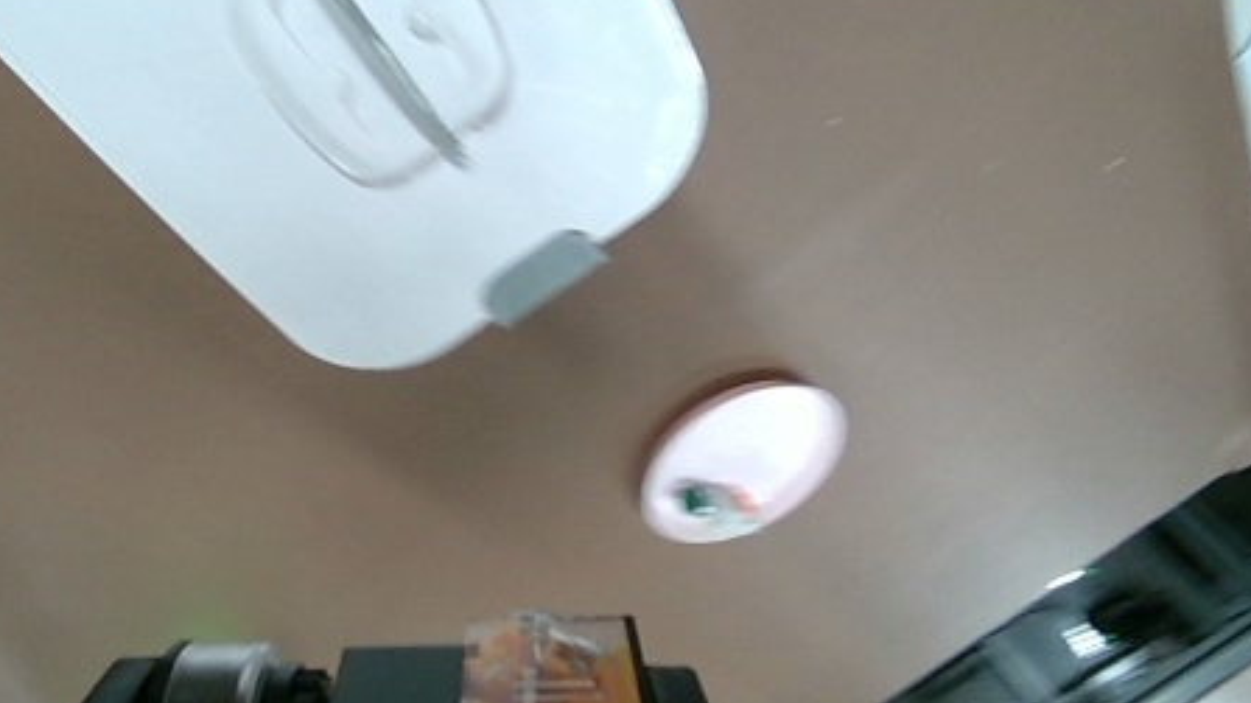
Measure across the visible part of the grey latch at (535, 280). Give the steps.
Real size ≈ 6.4 cm
Edge pixels: (489, 313), (592, 241)
Size in pixels = sqrt((592 - 489)^2 + (313 - 241)^2) = 126 px
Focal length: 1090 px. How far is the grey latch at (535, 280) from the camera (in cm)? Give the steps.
Depth = focal length * real size / size in pixels = 1090 * 6.4 / 126 = 55.4 cm
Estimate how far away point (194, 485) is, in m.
0.78
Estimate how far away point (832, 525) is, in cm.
107.4
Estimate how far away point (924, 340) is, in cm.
93.9
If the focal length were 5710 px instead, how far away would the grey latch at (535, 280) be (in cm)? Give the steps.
Depth = focal length * real size / size in pixels = 5710 * 6.4 / 126 = 290.0 cm
